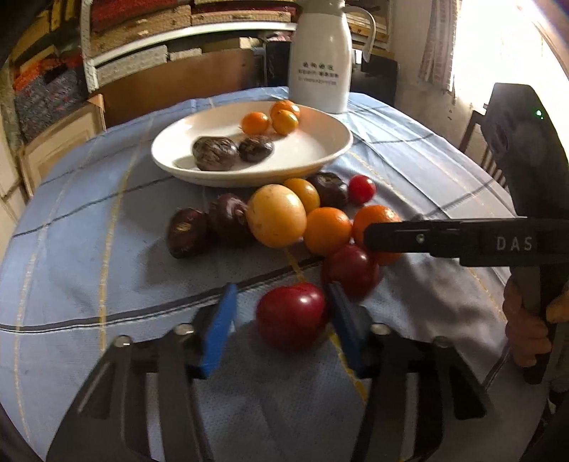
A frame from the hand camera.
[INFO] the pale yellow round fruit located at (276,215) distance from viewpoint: 13.5 centimeters
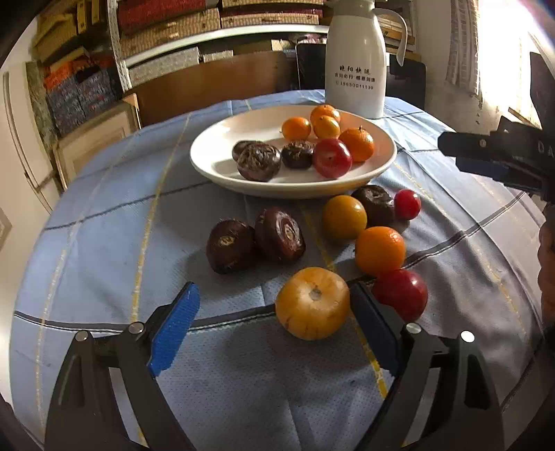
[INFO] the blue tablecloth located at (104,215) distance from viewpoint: 22.1 centimeters
